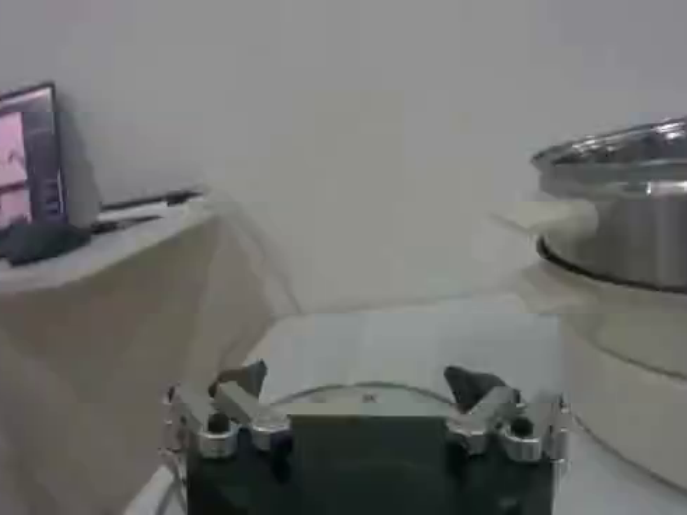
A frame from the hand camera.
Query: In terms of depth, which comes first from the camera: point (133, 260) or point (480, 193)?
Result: point (480, 193)
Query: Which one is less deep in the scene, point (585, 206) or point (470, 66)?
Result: point (585, 206)
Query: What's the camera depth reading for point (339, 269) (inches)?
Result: 29.1
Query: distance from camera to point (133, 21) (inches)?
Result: 28.7
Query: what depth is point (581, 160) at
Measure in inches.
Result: 17.4
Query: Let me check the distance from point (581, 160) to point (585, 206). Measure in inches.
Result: 7.1
